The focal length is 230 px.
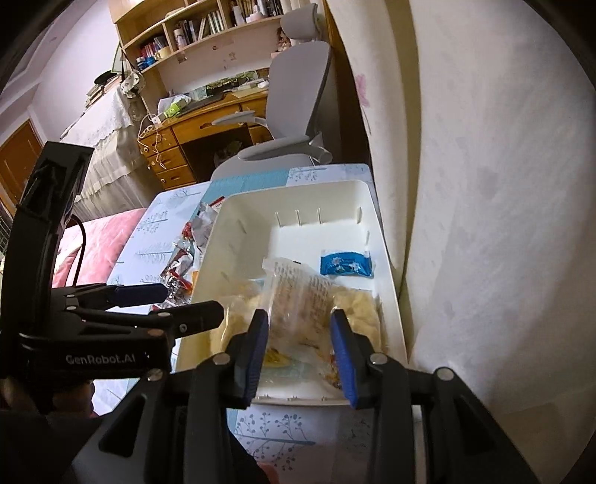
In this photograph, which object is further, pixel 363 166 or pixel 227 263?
pixel 363 166

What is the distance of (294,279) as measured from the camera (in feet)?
0.894

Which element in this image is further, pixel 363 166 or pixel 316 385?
pixel 363 166

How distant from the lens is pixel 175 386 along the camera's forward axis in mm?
63

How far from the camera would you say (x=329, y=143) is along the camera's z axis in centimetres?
95.4

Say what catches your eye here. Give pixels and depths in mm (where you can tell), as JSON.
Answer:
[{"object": "wooden desk", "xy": [201, 130], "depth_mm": 1127}, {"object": "small blue sachet", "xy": [346, 263], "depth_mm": 337}, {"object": "curtain", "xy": [484, 186]}, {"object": "white plastic bin", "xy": [238, 231], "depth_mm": 417}, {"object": "grey office chair", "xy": [291, 112], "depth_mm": 777}]

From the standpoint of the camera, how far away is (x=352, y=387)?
69 millimetres

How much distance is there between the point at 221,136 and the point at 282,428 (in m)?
1.920

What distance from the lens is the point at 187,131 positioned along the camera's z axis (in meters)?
1.121

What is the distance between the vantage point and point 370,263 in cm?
33.6

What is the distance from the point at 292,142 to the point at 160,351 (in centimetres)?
67.9

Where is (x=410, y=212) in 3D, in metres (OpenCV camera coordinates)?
(0.099, -0.039, 0.183)

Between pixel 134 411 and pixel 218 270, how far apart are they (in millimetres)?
294

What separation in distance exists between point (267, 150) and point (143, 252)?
44.3 centimetres

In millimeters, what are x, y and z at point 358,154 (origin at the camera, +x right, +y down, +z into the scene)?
(262, -452, 916)

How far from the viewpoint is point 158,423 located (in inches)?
1.69

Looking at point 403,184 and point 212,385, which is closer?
point 212,385

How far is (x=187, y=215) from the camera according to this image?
1.726 feet
